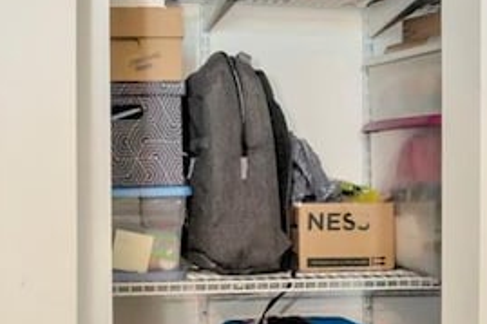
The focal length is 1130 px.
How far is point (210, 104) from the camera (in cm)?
217.0
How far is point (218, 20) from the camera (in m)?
2.462
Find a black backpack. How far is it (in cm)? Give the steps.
Pixel: (236, 169)
Opposite edges: (227, 53), (245, 274)
Size in pixels = sqrt((245 - 227)^2 + (274 - 53)^2) = 222 px
Physical size ≈ 42.4 cm
Distance = focal length * physical size / size in pixels = 1130 * 42.4 / 222 = 215.8 cm
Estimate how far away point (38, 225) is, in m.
1.496
